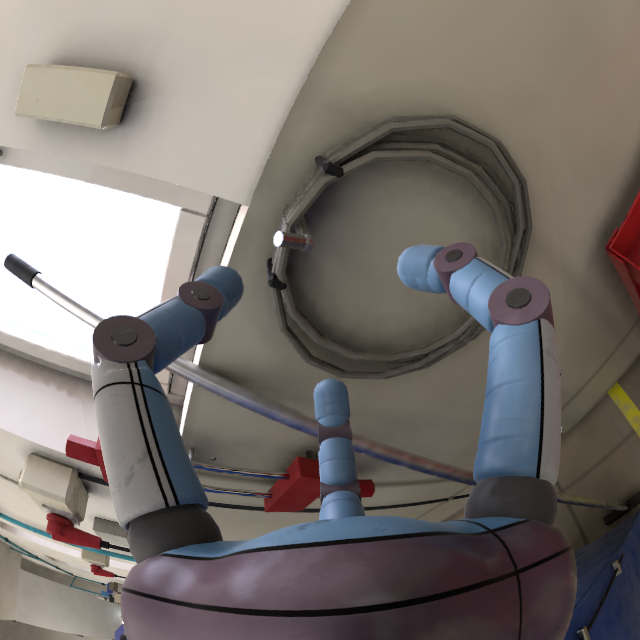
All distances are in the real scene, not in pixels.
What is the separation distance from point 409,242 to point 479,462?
260mm

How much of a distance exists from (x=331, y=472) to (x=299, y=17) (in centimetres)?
29.8

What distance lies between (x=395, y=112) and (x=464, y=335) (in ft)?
0.80

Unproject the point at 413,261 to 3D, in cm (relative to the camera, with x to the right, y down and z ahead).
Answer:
(3.5, -2.2, 11.1)

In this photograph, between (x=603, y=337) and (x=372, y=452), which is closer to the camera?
(x=372, y=452)

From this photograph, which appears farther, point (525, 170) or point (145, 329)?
point (525, 170)

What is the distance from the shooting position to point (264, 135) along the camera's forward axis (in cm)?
21.1

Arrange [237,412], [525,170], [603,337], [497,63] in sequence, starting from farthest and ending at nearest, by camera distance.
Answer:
[603,337]
[237,412]
[525,170]
[497,63]

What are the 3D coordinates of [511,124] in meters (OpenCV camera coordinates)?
(0.184, -0.188, 0.216)

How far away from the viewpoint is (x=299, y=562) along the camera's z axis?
0.02 meters

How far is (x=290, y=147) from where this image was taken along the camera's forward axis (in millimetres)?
215

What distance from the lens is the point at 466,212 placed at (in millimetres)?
271

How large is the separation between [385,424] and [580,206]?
17.06 inches

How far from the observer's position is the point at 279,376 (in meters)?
0.36

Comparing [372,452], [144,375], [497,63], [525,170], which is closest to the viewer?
[144,375]

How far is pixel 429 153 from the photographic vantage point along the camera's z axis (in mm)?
194

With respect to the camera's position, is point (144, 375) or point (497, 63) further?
point (497, 63)

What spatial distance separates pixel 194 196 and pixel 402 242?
30.0cm

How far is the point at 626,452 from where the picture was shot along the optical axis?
0.57 metres

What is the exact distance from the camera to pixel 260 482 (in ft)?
1.78

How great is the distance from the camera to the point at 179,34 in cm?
14.5

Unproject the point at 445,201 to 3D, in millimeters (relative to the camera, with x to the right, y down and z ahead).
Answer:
(118, -112, 261)

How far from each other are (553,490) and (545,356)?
0.03m
